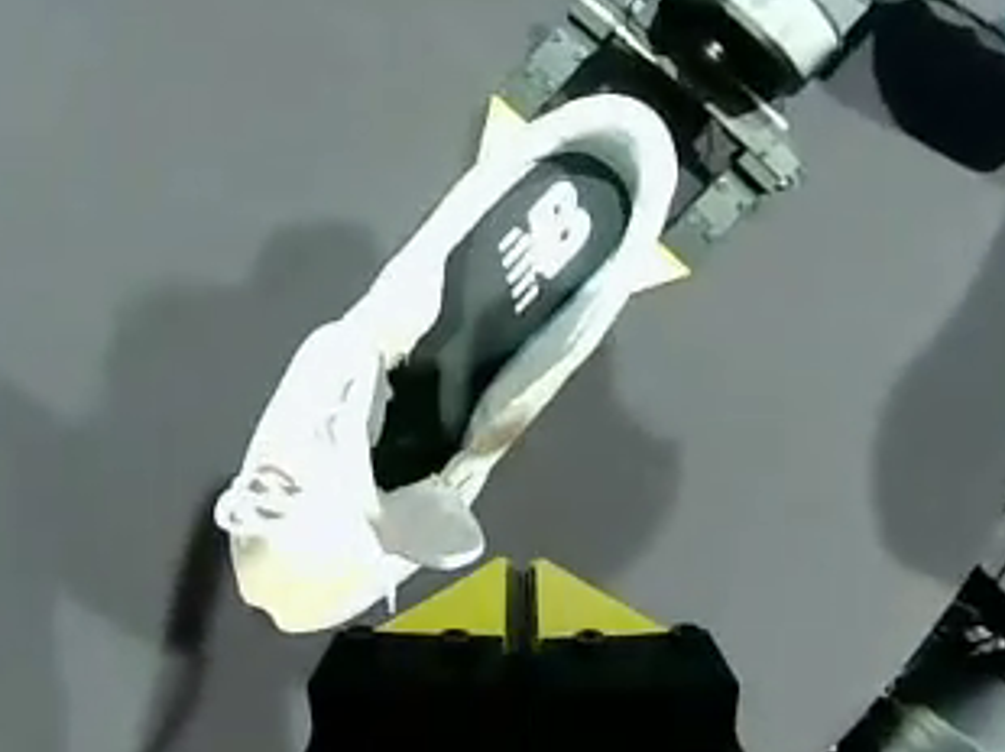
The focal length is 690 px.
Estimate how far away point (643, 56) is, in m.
0.29
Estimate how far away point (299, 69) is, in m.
0.34
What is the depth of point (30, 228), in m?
0.32
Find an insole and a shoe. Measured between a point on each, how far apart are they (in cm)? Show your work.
Insole: pixel (546, 238), depth ≈ 31.7 cm
Shoe: pixel (530, 299), depth ≈ 31.7 cm
Difference across the image ≈ 2.9 cm
Depth difference = 31.7 − 31.7 = 0.0 cm
Total distance = √(difference across the image² + depth difference²) = √(2.9² + 0.0²) = 2.9 cm
